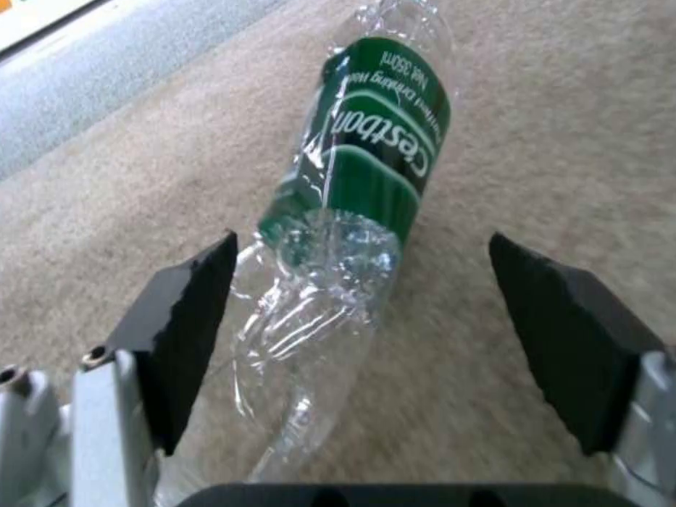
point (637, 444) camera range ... 2.9 inches
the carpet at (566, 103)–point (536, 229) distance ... 3.0 inches
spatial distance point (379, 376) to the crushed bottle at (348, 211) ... 1.8 inches
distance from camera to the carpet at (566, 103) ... 7.3 inches
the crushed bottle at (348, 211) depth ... 4.8 inches
